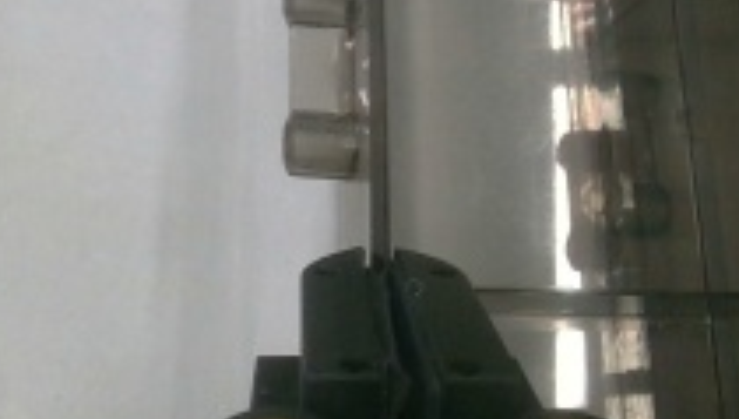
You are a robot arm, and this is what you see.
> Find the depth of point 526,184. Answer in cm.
The depth is 18.0 cm.
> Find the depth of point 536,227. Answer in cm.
The depth is 17.7 cm.
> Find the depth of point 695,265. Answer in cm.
The depth is 18.0 cm.
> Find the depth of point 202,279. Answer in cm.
The depth is 15.4 cm.
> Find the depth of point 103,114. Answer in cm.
The depth is 15.9 cm.
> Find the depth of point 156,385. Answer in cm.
The depth is 14.6 cm.
